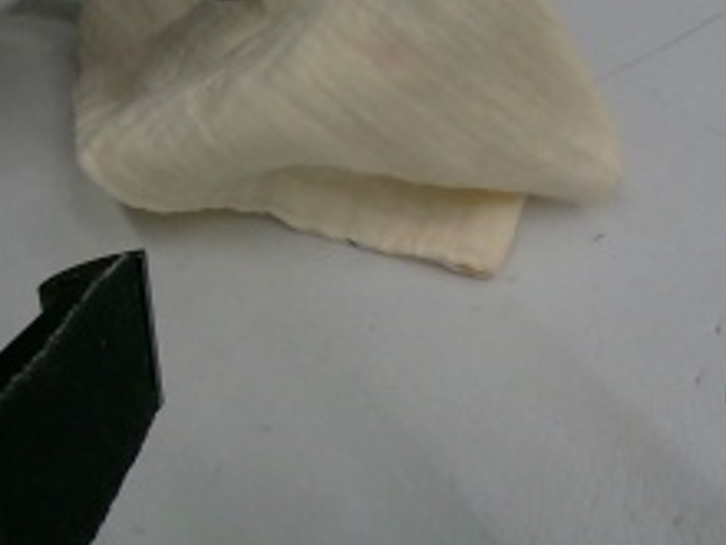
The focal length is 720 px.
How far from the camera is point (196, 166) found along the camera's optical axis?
0.642 ft

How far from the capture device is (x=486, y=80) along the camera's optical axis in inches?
7.28

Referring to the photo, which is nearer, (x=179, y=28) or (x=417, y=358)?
(x=417, y=358)

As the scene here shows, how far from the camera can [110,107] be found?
0.23m

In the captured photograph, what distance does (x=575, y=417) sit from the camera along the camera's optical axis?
0.17m

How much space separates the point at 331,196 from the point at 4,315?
96mm

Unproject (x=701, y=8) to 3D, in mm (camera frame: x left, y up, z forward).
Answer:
(-149, 116, 311)

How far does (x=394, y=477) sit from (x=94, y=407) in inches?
3.60

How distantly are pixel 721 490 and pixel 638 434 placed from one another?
0.02 metres

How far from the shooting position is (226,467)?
16.4 centimetres

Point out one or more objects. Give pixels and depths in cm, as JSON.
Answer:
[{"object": "cloth", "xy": [364, 47], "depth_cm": 17.7}]

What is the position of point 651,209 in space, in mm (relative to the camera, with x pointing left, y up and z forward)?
(-90, 20, 221)

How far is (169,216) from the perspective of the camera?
222 millimetres

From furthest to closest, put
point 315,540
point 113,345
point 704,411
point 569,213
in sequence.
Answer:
point 569,213
point 704,411
point 315,540
point 113,345

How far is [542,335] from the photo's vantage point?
0.19 m

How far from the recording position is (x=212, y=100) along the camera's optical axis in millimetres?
188

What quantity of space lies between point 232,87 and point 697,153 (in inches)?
6.20
